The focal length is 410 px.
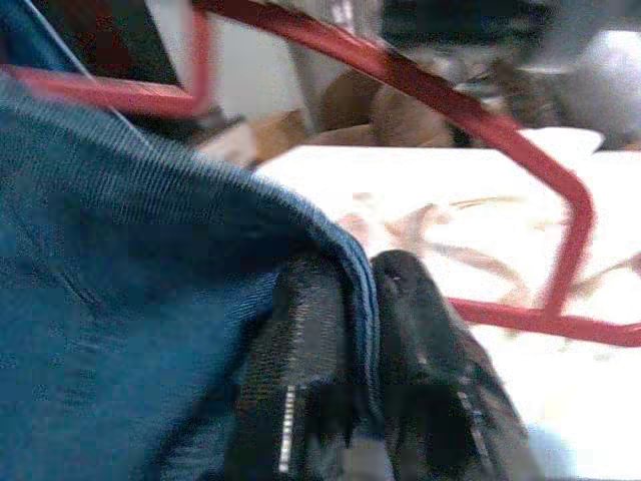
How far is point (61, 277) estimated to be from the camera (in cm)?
10.8

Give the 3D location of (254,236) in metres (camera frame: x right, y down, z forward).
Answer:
(-0.015, -0.001, 0.087)

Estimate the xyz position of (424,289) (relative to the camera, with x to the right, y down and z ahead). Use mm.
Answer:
(17, 8, 70)

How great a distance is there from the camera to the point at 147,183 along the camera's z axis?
8.6 cm

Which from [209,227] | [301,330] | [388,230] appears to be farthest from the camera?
[388,230]

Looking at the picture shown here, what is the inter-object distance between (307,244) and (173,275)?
0.04 m

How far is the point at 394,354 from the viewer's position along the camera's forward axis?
0.209 feet

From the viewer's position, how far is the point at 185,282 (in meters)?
0.10

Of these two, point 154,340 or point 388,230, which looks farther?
point 388,230

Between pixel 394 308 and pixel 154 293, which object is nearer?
pixel 394 308

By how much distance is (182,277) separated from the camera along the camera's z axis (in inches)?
3.89

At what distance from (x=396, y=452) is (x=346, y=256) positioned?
3.3cm

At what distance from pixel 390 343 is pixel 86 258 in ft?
0.27

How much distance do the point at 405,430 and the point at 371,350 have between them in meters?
0.01

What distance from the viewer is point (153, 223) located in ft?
0.30

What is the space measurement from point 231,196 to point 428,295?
0.142 feet

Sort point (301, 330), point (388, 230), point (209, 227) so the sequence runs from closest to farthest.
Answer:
1. point (301, 330)
2. point (209, 227)
3. point (388, 230)

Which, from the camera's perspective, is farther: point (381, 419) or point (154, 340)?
point (154, 340)

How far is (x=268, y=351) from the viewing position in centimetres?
6.1

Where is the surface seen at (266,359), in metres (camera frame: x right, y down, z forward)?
(-0.008, 0.018, 0.060)

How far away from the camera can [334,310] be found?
68mm

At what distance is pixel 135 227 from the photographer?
9.4cm
